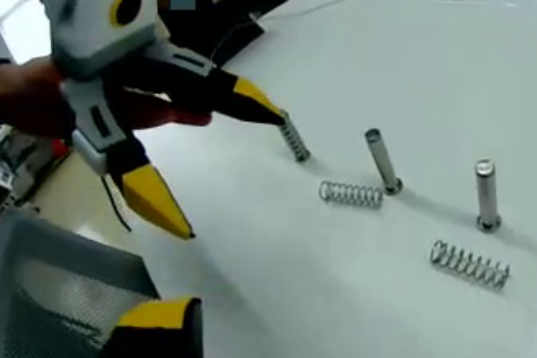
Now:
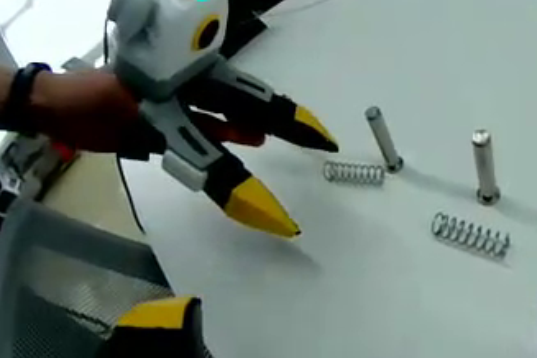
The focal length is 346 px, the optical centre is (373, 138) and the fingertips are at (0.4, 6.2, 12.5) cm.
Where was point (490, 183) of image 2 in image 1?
[491, 211]
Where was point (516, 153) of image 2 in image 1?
[517, 178]
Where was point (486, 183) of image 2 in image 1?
[488, 211]
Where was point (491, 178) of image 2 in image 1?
[493, 207]
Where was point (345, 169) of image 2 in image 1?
[342, 190]
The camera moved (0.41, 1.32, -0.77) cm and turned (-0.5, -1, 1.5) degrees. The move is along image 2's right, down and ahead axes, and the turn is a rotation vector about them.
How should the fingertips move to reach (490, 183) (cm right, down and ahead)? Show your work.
Match in image 1: (491, 211)
Lens distortion: too large to triangulate
Depth ≈ 21.5 cm
Right of the camera ≈ 7.6 cm
Down from the camera ≈ 2.9 cm
Offset = (right, down, depth) - fingertips = (7.6, 2.9, 21.5) - (0.4, 6.2, 12.5) = (7.2, -3.3, 9.0) cm
Would closing now pinch that exact spot? no
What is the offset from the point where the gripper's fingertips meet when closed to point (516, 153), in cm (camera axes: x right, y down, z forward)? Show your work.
Match in image 1: (517, 178)
Lens distortion: too large to triangulate
Depth ≈ 25.0 cm
Right of the camera ≈ 11.0 cm
Down from the camera ≈ 1.1 cm
Offset = (right, down, depth) - fingertips = (11.0, 1.1, 25.0) - (0.4, 6.2, 12.5) = (10.6, -5.1, 12.5) cm
Would closing now pinch that exact spot? no
